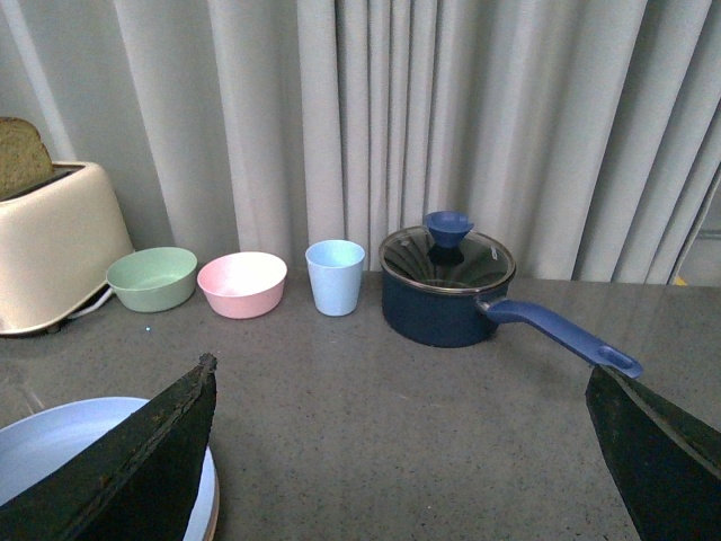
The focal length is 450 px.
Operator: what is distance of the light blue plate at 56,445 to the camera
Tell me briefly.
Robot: Approximately 15.1 in.
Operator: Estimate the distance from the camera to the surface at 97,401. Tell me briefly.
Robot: Maybe 15.6 in.
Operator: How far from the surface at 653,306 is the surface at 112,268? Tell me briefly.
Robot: It comes to 29.0 in.
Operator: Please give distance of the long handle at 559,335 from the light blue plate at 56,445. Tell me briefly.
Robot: 17.8 in or so.
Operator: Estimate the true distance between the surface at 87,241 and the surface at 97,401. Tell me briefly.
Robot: About 10.7 in apart.
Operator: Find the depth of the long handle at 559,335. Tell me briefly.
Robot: Around 15.8 in.
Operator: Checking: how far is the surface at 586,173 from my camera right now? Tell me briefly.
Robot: 22.8 in, roughly.
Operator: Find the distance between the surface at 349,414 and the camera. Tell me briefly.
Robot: The camera is 17.3 in from the surface at 349,414.
